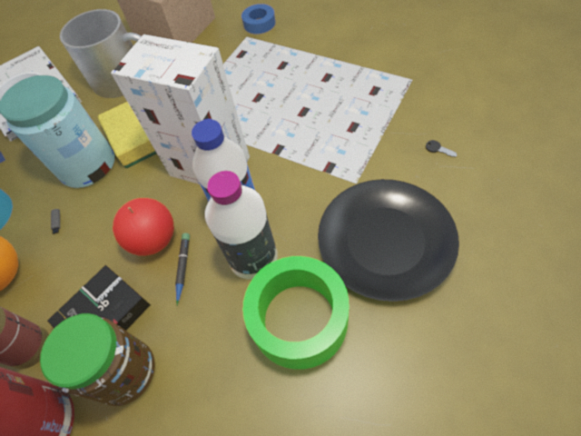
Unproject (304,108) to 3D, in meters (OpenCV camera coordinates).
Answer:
(0.021, -0.163, 0.628)

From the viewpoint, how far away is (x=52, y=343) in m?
0.37

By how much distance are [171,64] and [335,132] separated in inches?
9.92

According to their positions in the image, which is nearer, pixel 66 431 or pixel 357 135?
pixel 66 431

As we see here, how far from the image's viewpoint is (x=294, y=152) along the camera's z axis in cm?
58.6

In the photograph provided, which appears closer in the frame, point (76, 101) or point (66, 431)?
point (66, 431)

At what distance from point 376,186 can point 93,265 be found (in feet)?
1.21

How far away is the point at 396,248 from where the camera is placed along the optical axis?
1.607 ft

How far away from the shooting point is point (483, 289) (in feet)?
1.50

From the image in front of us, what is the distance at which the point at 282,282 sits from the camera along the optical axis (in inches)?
18.24

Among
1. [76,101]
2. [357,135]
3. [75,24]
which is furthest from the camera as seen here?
[75,24]

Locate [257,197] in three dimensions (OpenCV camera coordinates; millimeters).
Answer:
(-33, -20, 416)

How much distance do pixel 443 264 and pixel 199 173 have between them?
283 mm

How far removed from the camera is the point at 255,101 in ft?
2.12

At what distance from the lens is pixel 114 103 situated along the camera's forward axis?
2.224ft

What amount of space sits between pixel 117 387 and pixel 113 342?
4.9 centimetres

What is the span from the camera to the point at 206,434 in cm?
41.2

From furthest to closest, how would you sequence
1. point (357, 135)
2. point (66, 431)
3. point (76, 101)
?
point (357, 135)
point (76, 101)
point (66, 431)

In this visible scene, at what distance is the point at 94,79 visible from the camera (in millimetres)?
654

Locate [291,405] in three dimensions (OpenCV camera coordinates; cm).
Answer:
(0.1, 18.6, 41.8)

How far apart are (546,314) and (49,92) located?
60.9cm

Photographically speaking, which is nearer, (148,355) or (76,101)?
(148,355)

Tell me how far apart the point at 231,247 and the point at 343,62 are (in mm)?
400
